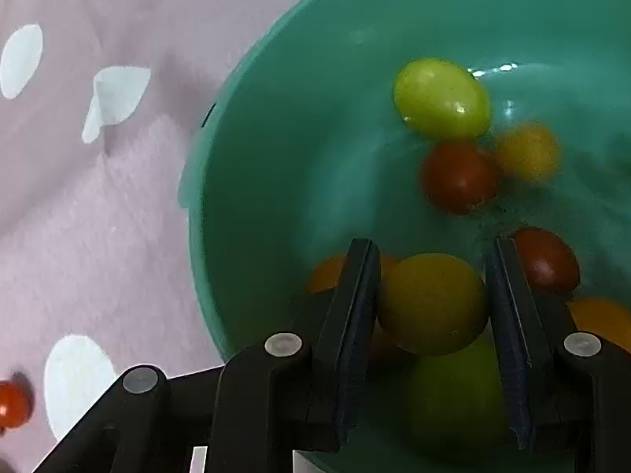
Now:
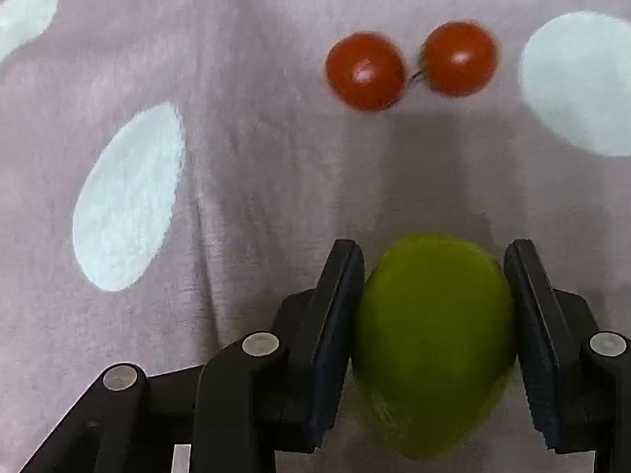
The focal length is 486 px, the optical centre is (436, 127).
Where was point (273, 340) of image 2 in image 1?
on the gripper
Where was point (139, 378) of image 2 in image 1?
on the gripper
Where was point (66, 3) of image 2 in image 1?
out of view
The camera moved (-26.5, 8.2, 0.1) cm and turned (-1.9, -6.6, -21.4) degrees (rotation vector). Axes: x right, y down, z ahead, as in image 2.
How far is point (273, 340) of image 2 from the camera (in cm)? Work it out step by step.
Same point in image 1: it moves with the camera, so can't triangulate
Depth by eye ≈ 7.8 cm
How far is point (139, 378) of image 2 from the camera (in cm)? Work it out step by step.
Same point in image 1: it moves with the camera, so can't triangulate
Depth by eye ≈ 6.4 cm
